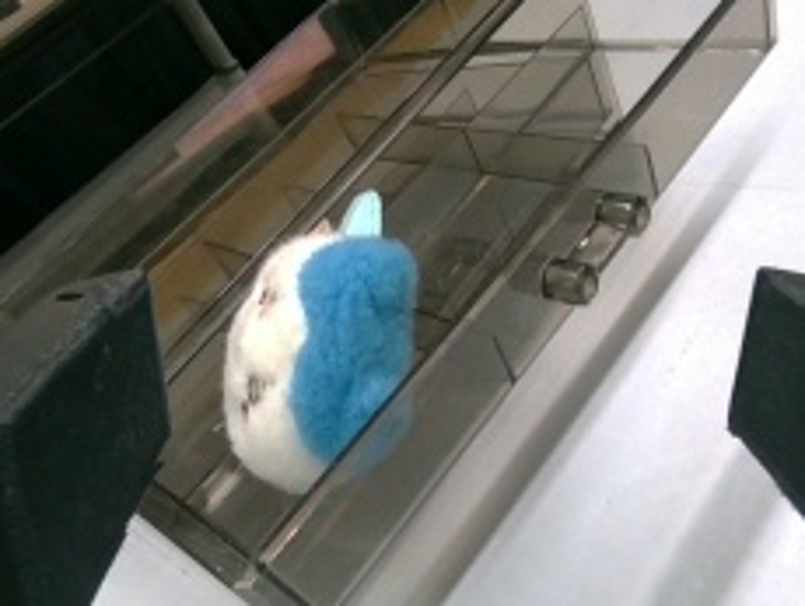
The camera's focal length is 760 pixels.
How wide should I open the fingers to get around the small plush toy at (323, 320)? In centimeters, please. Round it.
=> I'd say 6 centimeters.
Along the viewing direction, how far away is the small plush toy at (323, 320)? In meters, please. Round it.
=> Somewhere near 0.17 meters.
